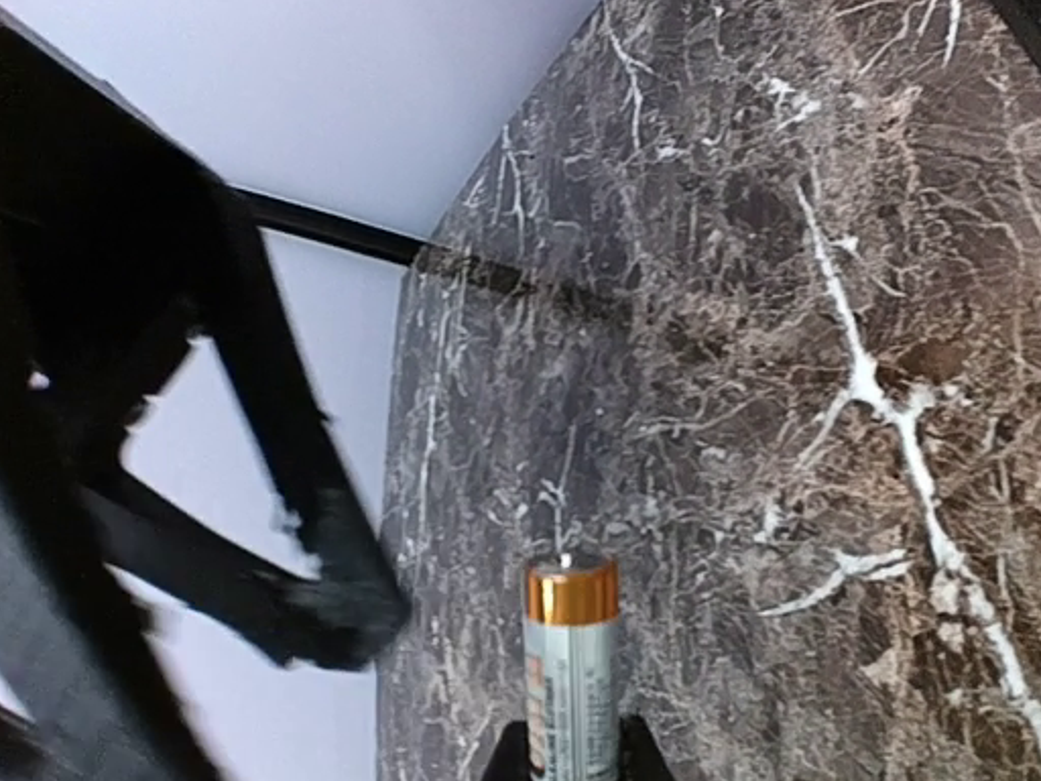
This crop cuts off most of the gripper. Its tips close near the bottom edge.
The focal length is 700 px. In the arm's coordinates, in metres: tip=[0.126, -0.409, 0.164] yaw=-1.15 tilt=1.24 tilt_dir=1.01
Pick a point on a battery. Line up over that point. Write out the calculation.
Battery: pixel (572, 670)
Where the gripper would land: (1015, 680)
Error right in the picture ≈ 0.026 m, ignoring height (the point only appears left of the landing spot because of the viewpoint)
Error up in the picture ≈ 0.009 m
Picture right, in the arm's axes = (cos(yaw), sin(yaw)) = (cos(-1.15), sin(-1.15)) = (0.408, -0.913)
Picture up, in the arm's axes = (-sin(yaw), cos(yaw)) = (0.913, 0.408)
Move = error right × picture right + error up × picture up = 0.026 × (0.408, -0.913) + 0.009 × (0.913, 0.408) = (0.019, -0.020) m
Target = tip + move = (0.126, -0.409) + (0.019, -0.020) = (0.145, -0.429) m
Length of the move = √(0.019² + (-0.020)²) = 0.028 m
Lined up to begin with (within 0.02 m)? 0.028 ≥ 0.02, so no
